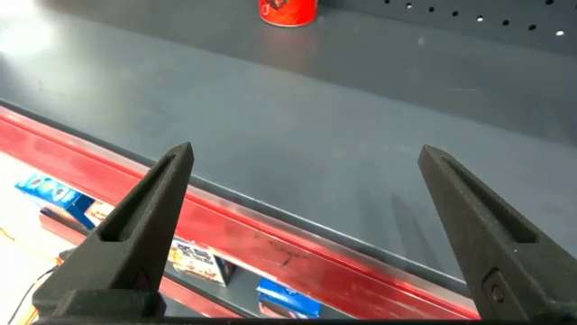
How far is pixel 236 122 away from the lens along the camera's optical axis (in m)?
0.203

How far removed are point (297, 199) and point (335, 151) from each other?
43 millimetres

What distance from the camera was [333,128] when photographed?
19.9cm

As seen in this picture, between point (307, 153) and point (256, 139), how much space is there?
35 millimetres

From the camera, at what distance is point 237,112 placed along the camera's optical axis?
0.209 m

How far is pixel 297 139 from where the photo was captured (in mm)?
193

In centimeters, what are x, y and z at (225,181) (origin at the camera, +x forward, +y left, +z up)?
(17.6, 3.7, -1.2)

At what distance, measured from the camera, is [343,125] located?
0.201 metres

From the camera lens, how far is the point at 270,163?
18.1 cm

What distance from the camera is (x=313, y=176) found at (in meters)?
0.176

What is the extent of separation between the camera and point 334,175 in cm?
17.8

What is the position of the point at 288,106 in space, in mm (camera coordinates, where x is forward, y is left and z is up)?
(214, -1, 40)

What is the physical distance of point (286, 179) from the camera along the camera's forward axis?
0.176m

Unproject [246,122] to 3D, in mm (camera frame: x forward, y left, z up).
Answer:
(202, 28, 27)
